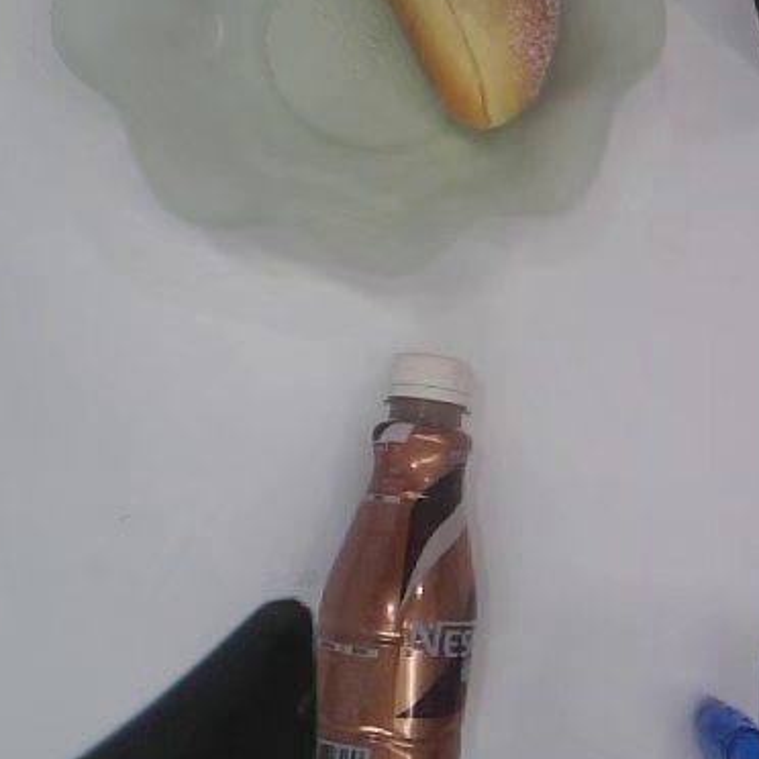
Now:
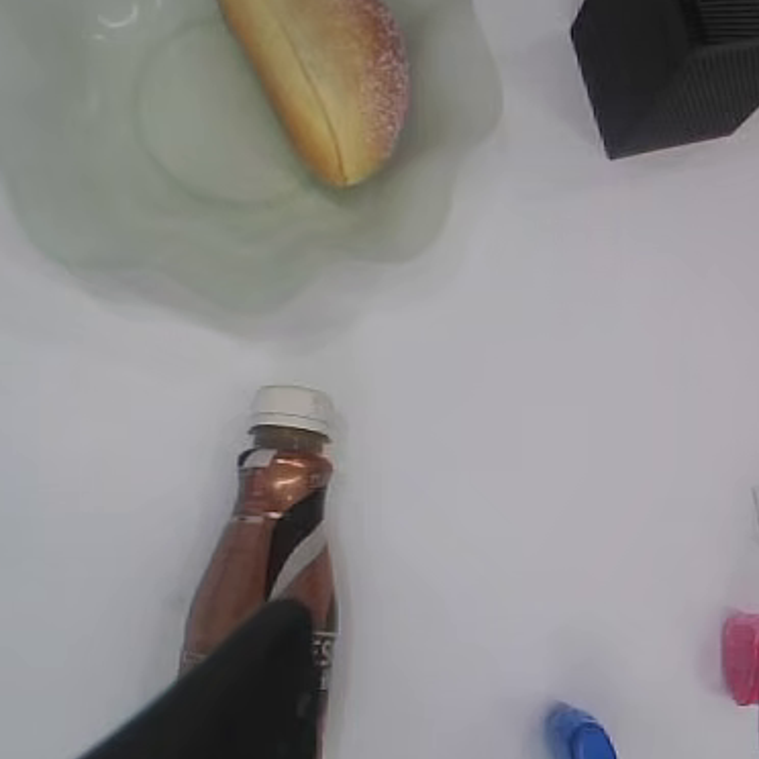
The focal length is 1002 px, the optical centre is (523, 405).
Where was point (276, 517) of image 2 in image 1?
[414, 497]
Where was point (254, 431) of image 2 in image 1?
[390, 402]
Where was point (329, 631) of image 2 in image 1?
[468, 620]
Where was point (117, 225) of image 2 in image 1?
[245, 173]
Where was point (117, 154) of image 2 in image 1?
[244, 94]
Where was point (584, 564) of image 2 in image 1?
[741, 549]
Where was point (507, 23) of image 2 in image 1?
out of view
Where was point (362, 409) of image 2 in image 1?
[502, 374]
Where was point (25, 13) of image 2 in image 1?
out of view
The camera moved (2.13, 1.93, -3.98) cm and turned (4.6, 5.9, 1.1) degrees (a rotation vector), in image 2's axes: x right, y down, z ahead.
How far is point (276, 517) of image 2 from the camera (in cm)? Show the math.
In image 1: (414, 497)
Lens distortion: small
With the camera's turn undone = (414, 497) rotated by (-4.6, -5.9, -1.1) degrees = (309, 584)
Shift in y = 584 - 517 = 67 px
Pixels from centre = 584 - 405 = 179 px
Depth = (focal length * move down - pixels from centre * move ahead) / shift = (1002 * 1.93 - 179 * (-3.98)) / 67 = (1933.86 - (-712.42)) / 67 = 2646.28 / 67 = 39.5 cm
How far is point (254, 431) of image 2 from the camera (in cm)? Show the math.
In image 1: (390, 402)
Lens distortion: small
With the camera's turn undone = (390, 402) rotated by (-4.6, -5.9, -1.1) degrees = (283, 487)
Shift in y = 487 - 431 = 56 px
Pixels from centre = 487 - 405 = 82 px
Depth = (focal length * move down - pixels from centre * move ahead) / shift = (1002 * 1.93 - 82 * (-3.98)) / 56 = (1933.86 - (-326.36)) / 56 = 2260.22 / 56 = 40.4 cm
